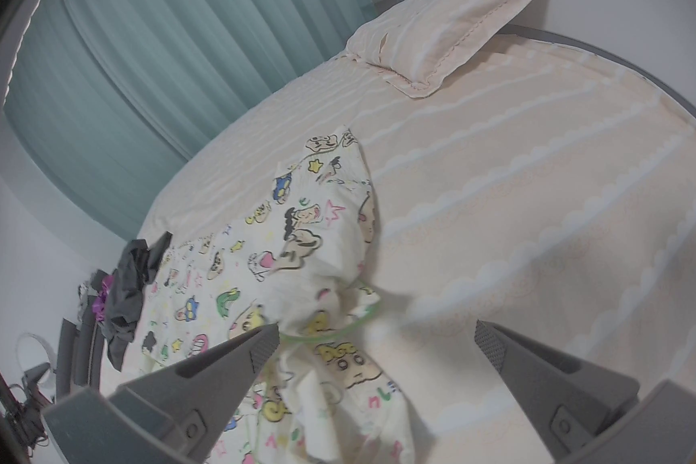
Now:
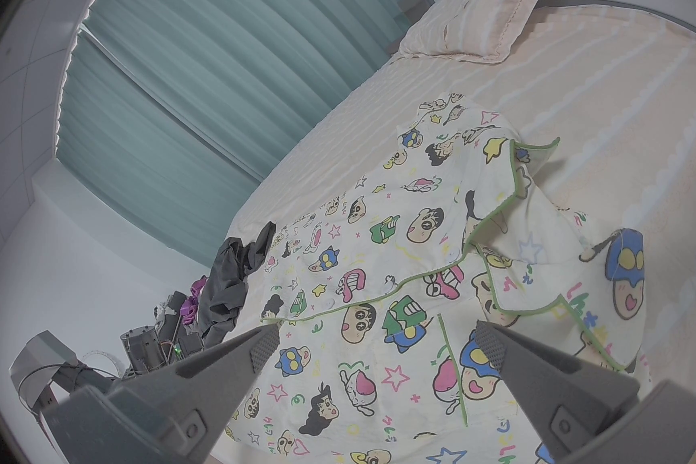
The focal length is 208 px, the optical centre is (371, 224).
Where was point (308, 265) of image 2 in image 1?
[176, 309]
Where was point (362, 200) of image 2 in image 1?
[222, 254]
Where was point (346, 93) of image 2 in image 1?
[287, 79]
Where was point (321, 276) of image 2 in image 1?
[182, 328]
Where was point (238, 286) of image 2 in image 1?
[136, 298]
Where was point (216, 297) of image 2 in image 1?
[116, 308]
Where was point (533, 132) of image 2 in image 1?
[398, 235]
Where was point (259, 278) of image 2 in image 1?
[147, 299]
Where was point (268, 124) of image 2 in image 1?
[202, 99]
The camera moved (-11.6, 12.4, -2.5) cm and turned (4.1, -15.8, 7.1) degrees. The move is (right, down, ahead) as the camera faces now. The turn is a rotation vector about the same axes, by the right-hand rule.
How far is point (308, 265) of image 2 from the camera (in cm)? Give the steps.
Match in image 1: (176, 309)
Lens distortion: too large to triangulate
Depth by eye ≈ 33.4 cm
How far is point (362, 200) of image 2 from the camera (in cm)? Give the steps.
Match in image 1: (222, 254)
Lens distortion: too large to triangulate
Depth by eye ≈ 33.3 cm
